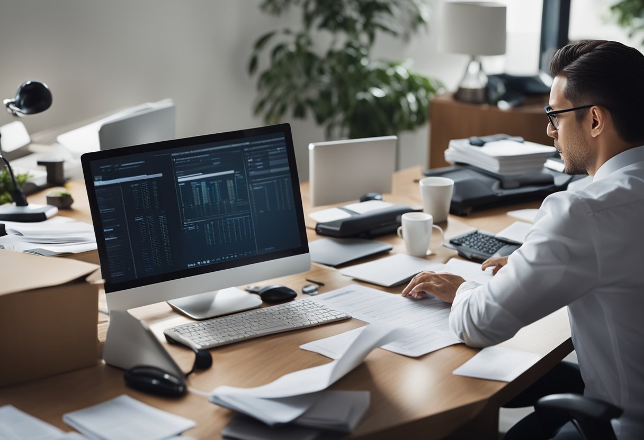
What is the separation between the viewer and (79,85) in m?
3.31

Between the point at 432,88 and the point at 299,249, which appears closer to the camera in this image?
the point at 299,249

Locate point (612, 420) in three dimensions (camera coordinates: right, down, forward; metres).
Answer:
(0.54, 0.37, 1.28)

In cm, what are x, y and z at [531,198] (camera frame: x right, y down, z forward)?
(79, -8, 257)

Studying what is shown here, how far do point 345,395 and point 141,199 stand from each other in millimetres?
654

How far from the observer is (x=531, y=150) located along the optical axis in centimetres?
257

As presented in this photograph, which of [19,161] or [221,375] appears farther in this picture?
[19,161]

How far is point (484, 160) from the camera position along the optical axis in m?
2.58

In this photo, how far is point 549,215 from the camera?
52.3 inches

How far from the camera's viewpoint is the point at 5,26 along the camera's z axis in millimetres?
2916

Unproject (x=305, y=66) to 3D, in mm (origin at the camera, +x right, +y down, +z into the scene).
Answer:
(-101, -931, 4137)

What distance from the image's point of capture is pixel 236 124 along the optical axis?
4.27 metres

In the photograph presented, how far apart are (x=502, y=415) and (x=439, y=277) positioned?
3.75 ft

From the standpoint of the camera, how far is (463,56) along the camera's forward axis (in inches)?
208

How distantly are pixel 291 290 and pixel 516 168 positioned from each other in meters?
1.20

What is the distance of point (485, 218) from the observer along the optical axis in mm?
2402

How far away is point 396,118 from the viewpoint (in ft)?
13.5

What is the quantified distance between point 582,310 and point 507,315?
18cm

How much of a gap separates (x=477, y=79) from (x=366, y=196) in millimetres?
1911

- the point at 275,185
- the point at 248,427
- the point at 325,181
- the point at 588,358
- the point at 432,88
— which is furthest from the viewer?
the point at 432,88

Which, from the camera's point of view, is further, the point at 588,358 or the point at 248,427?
the point at 588,358

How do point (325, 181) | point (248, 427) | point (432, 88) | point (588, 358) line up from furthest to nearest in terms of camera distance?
point (432, 88), point (325, 181), point (588, 358), point (248, 427)

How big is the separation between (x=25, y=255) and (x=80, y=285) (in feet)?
0.76
